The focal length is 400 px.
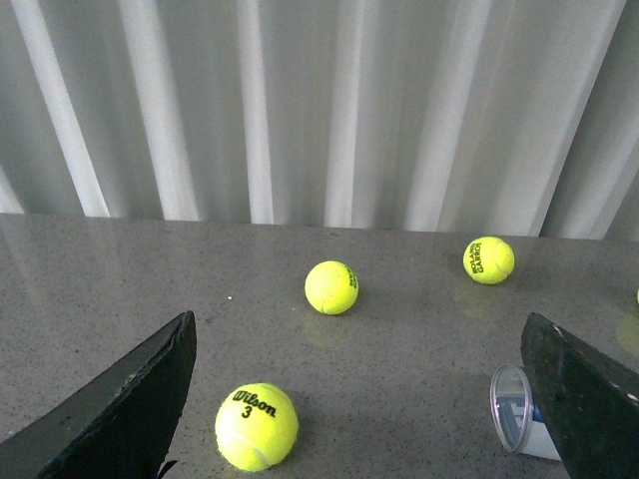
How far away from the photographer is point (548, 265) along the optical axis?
0.644 metres

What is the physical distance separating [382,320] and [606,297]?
13.63 inches

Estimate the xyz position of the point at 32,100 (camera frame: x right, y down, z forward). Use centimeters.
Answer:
(-45.3, -22.9, 62.4)

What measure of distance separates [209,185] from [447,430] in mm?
532

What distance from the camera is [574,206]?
701 mm

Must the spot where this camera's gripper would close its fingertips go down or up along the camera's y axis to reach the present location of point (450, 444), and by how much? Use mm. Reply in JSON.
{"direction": "down", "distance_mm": 163}

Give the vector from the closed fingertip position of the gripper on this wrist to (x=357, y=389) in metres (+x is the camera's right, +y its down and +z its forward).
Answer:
(0.032, 0.129, 0.313)

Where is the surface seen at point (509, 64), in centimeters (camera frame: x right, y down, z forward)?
(28.0, -26.6, 58.0)

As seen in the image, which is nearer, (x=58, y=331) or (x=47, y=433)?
(x=47, y=433)

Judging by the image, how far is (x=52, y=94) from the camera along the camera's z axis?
586 millimetres

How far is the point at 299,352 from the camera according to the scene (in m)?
0.454

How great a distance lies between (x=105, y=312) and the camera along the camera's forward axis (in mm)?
492

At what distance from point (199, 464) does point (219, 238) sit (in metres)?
0.387

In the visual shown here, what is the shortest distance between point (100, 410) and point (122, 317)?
0.473 m

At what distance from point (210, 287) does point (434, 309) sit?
30.6cm

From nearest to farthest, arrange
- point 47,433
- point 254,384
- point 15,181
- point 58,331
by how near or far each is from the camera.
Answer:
point 47,433
point 254,384
point 58,331
point 15,181

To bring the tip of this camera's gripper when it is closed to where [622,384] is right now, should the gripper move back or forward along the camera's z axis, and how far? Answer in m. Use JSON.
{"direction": "back", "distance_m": 0.029}

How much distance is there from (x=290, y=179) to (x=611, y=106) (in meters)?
0.513

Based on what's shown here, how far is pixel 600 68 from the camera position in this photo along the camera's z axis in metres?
0.561

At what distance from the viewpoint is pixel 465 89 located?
1.893ft

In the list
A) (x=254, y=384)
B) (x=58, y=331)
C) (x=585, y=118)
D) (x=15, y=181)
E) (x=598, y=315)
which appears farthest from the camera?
(x=15, y=181)

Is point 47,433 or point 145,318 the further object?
point 145,318

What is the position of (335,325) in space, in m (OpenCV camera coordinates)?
(0.021, 0.100, 0.497)

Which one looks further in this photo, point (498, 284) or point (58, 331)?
point (498, 284)

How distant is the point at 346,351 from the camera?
0.460 meters

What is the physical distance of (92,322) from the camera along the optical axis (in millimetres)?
477

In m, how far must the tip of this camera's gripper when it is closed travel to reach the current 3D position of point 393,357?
0.379
